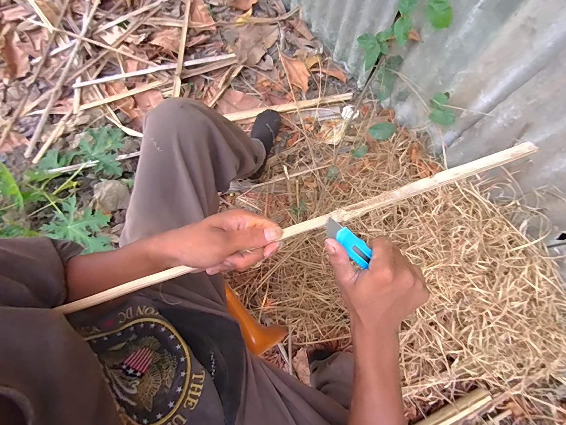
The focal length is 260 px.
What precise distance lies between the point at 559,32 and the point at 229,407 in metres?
0.85

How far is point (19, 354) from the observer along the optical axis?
205 millimetres

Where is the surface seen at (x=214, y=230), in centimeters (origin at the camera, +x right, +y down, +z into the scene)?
(-6.9, 1.8, 26.1)

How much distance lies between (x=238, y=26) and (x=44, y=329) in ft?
3.95

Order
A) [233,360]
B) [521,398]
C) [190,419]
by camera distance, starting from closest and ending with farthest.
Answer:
[190,419], [233,360], [521,398]

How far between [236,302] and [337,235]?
0.42 metres

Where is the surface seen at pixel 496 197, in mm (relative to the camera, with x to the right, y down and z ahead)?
(543, -37, 666)

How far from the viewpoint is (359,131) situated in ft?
2.88

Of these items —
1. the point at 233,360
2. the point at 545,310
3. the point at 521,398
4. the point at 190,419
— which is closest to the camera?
the point at 190,419

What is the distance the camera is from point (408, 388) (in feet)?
2.20

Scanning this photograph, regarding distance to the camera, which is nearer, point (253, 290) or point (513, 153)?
point (513, 153)

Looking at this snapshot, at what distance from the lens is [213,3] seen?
1117mm

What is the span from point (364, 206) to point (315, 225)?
0.06 m

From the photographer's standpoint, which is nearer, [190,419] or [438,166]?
[190,419]

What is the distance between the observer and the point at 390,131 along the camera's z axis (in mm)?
721

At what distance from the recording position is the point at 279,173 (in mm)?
862

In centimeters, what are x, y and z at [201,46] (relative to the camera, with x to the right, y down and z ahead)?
(-32.2, -65.4, 103.7)

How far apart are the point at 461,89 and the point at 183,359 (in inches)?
34.07

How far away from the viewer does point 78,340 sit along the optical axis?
0.832 ft

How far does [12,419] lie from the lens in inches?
6.74

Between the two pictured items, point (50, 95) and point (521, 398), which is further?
point (50, 95)

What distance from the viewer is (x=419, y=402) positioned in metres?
0.68

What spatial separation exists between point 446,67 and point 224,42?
810mm
